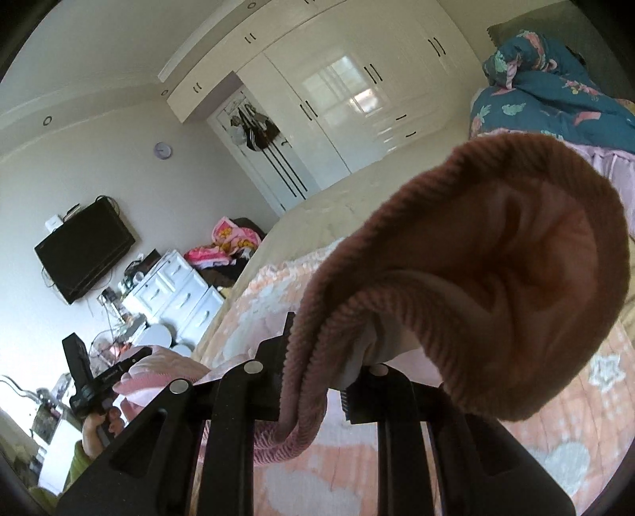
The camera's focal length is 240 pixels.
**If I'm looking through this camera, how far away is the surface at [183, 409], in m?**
0.058 m.

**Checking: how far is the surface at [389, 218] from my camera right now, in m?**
0.057 m.

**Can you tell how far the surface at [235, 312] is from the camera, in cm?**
87.7 cm.

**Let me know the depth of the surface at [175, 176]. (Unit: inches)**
87.0 in.

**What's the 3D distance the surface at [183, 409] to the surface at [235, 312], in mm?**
874 mm.

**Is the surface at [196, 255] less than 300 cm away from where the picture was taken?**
Yes.

